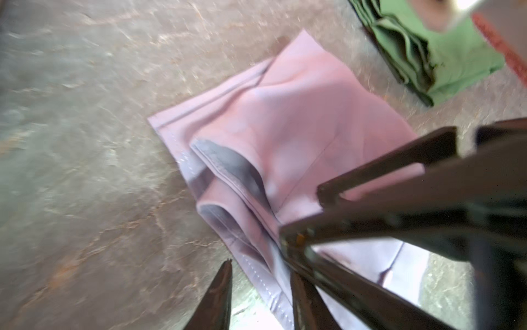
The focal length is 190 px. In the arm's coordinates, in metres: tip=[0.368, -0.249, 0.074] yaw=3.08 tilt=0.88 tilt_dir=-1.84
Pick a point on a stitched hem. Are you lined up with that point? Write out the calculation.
Stitched hem: at (266, 281)
Going straight down, the gripper lands at: (244, 259)
Error right in the image ≈ 0.019 m
Error up in the image ≈ -0.015 m
Image right, in the arm's axes = (cos(yaw), sin(yaw)) = (cos(3.08), sin(3.08)) = (-0.998, 0.062)
Image up, in the arm's axes = (-sin(yaw), cos(yaw)) = (-0.062, -0.998)
Move = error right × image right + error up × image up = 0.019 × (-0.998, 0.062) + (-0.015) × (-0.062, -0.998) = (-0.018, 0.016) m
New position = tip + move = (0.368, -0.249) + (-0.018, 0.016) = (0.350, -0.233) m
Length of the move = √((-0.018)² + 0.016²) = 0.024 m
Lined up (within 0.02 m)? 0.024 ≥ 0.02, so no
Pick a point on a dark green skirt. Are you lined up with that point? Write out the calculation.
Dark green skirt: at (445, 57)
Going straight down, the gripper lands at: (244, 259)
Error right in the image ≈ 0.274 m
Error up in the image ≈ 0.238 m
Image right, in the arm's axes = (cos(yaw), sin(yaw)) = (cos(3.08), sin(3.08)) = (-0.998, 0.062)
Image up, in the arm's axes = (-sin(yaw), cos(yaw)) = (-0.062, -0.998)
Move = error right × image right + error up × image up = 0.274 × (-0.998, 0.062) + 0.238 × (-0.062, -0.998) = (-0.288, -0.221) m
New position = tip + move = (0.368, -0.249) + (-0.288, -0.221) = (0.080, -0.470) m
Length of the move = √((-0.288)² + (-0.221)²) = 0.363 m
Lined up (within 0.02 m)? 0.363 ≥ 0.02, so no
